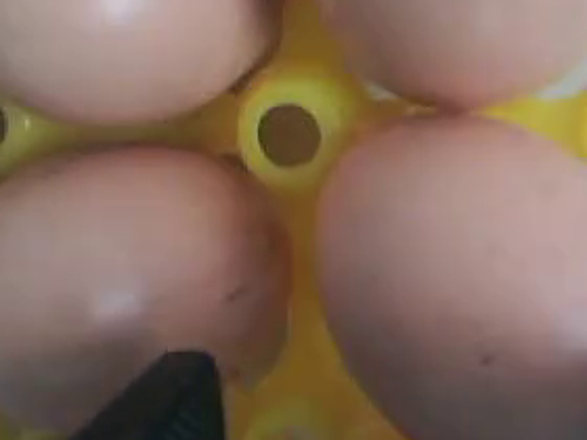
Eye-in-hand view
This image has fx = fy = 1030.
How much distance separates the camera from pixel x=66, y=394, in cm? Answer: 14.6 cm
Distance from camera to pixel x=309, y=298: does it exceed 7.9 cm? Answer: Yes
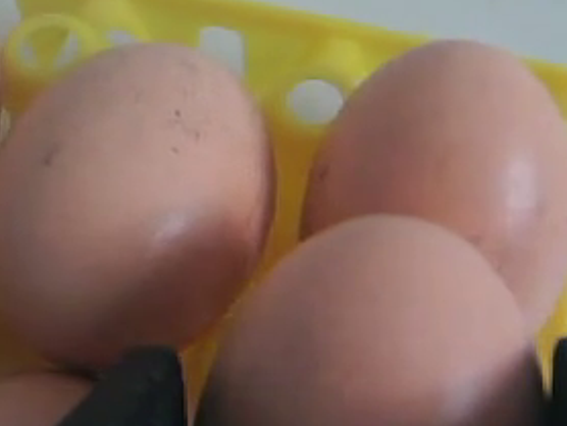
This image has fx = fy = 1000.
How much distance separates the camera from pixel x=64, y=327, in cm? Answer: 13.5 cm
Distance from camera to pixel x=402, y=117: does it exceed 10 cm? Answer: Yes
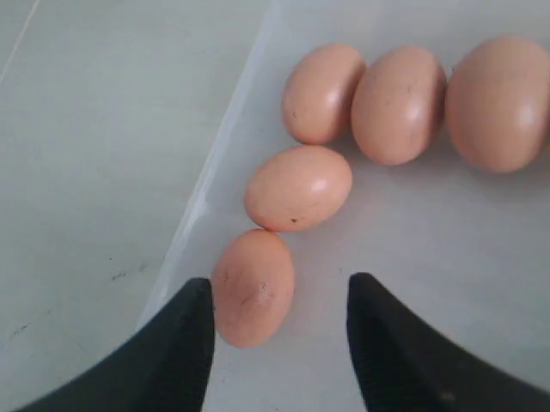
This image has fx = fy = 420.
How much distance separates the camera from pixel x=487, y=75, in cm? Answer: 15.8 cm
Distance from camera to pixel x=82, y=143: does it exceed 50 cm? Answer: No
